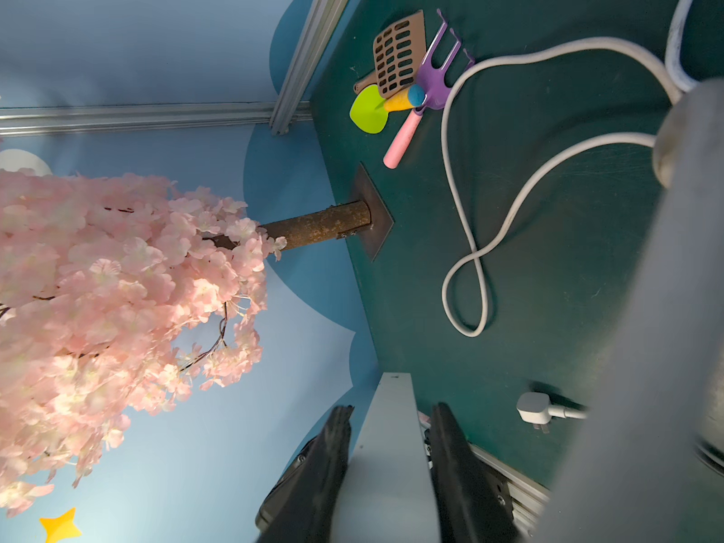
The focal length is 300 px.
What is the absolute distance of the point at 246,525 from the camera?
0.714 meters

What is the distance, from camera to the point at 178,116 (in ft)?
2.130

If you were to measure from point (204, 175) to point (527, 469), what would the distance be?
0.789 m

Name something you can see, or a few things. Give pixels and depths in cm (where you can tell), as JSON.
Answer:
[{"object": "white plug", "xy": [532, 408], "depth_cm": 35.1}, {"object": "white cord", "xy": [462, 211]}]

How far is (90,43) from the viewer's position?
0.460m

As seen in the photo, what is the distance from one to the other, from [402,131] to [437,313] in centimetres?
27.4

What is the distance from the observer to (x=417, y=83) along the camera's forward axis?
0.389 m

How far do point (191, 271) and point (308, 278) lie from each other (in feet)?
1.154

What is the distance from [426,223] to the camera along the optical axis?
1.538 ft

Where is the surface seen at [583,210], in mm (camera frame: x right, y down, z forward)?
(208, -53, 267)

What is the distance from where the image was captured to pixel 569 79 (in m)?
0.248

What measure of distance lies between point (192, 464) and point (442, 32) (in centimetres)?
83.5

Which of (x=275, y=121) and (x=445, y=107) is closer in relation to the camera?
(x=445, y=107)

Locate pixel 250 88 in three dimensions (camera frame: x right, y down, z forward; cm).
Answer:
(-23.7, -36.6, 65.4)

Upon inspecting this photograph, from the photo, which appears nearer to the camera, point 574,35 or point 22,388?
point 574,35

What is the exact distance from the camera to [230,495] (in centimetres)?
70.0

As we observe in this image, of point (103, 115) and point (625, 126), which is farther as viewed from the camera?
point (103, 115)

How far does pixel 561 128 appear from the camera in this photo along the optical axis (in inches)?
10.39
